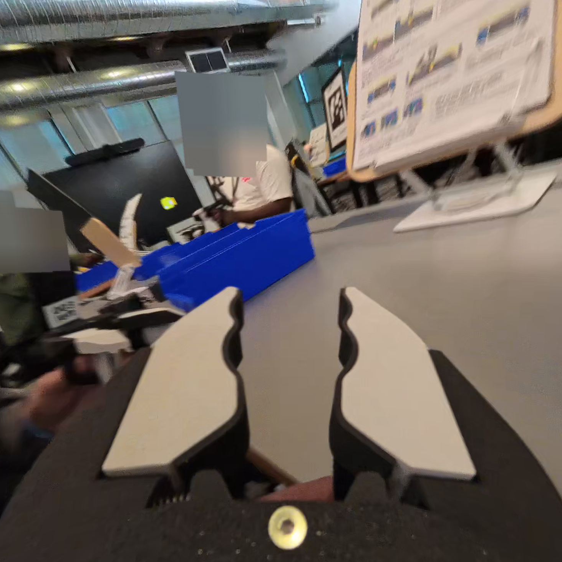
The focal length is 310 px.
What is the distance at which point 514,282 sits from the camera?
0.296 m

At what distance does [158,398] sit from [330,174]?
347.0 centimetres

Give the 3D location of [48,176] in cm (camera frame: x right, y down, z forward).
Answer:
(-246.4, -107.7, 351.9)

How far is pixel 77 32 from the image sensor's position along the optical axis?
3.200m

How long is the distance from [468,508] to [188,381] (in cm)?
6.6

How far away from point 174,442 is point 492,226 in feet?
1.693

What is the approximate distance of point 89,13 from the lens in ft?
10.104

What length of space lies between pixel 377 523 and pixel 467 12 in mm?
628

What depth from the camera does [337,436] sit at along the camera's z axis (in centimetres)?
6.9

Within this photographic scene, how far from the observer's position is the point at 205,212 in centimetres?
156.5

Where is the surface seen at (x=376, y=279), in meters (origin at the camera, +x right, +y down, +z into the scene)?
(0.136, 0.001, 0.436)

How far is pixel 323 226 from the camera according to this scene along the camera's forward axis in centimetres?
93.3

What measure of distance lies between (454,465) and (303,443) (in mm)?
180

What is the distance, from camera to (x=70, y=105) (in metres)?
4.492

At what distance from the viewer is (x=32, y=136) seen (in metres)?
4.423

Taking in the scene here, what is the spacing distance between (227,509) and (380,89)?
65.3cm

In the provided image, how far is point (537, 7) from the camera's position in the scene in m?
0.398

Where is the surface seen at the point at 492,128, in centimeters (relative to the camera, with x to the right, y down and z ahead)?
(27.0, -19.0, 40.9)
